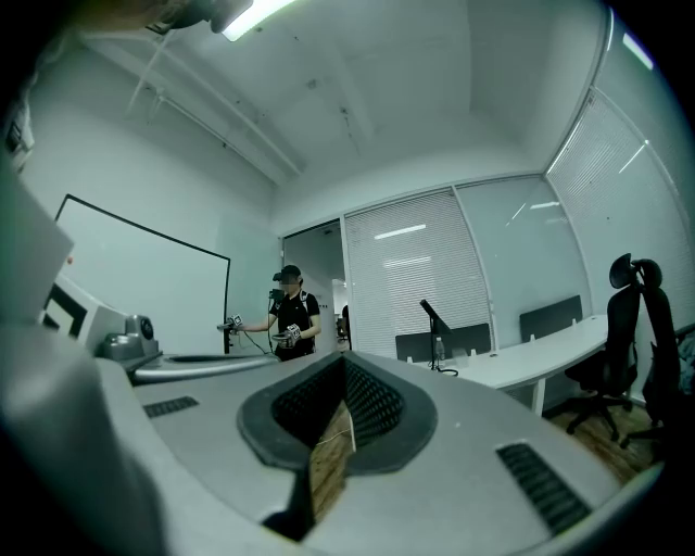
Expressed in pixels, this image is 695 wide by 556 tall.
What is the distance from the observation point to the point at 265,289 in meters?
1.784

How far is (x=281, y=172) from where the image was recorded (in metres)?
2.175

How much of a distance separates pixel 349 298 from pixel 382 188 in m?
1.230

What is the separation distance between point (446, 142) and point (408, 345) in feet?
7.374

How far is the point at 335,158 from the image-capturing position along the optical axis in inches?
79.20

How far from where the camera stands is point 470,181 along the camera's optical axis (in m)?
1.279

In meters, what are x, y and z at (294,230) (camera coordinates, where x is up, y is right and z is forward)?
(0.570, -0.690, 2.023)

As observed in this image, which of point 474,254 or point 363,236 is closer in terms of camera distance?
point 474,254

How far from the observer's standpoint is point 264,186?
218.0cm

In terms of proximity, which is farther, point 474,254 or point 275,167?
point 275,167

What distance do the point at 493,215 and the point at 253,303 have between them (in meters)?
2.561

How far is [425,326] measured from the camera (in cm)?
127.8

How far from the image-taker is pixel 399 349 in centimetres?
129.7

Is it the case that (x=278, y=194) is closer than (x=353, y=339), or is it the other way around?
(x=353, y=339)

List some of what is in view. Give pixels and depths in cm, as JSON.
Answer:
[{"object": "lamp", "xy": [433, 318], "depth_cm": 92.3}]

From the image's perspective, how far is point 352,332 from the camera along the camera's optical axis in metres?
1.498

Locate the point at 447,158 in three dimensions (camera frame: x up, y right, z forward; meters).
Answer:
(1.288, 1.096, 1.415)

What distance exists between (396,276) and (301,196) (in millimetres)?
1690
